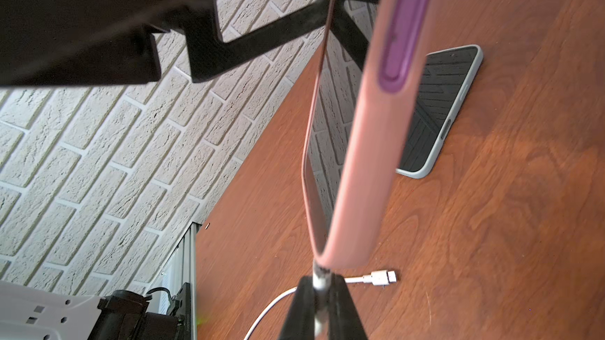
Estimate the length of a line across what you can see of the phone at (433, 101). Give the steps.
Actual size: about 15.7 cm
Edge pixels: (401, 174), (459, 46)
Size in pixels = sqrt((459 - 401)^2 + (174 - 46)^2) = 141 px
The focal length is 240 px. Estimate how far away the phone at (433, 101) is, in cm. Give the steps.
Distance = focal length * actual size / size in pixels = 240 * 15.7 / 141 = 26.7 cm
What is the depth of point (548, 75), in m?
0.197
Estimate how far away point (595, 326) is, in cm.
12.2
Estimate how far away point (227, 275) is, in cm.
40.8
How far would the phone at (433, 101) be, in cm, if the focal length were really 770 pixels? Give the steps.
Distance = focal length * actual size / size in pixels = 770 * 15.7 / 141 = 85.7 cm
